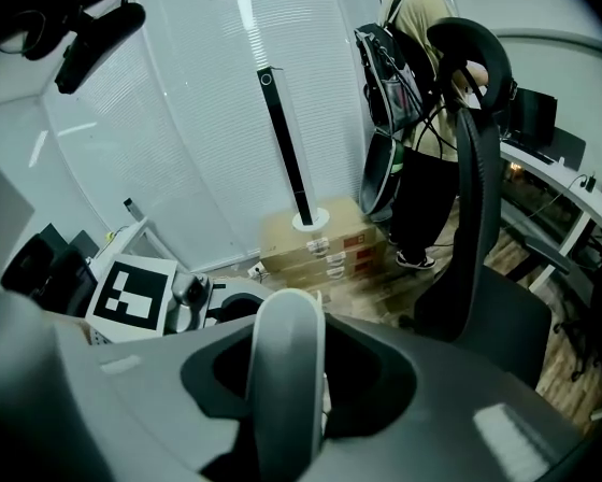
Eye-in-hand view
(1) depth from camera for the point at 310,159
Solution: 102.1 cm
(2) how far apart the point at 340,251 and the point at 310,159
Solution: 63.5 cm
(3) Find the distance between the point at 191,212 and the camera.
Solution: 111.4 cm
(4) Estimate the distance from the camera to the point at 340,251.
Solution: 94.2 cm
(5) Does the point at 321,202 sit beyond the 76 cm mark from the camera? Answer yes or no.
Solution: yes
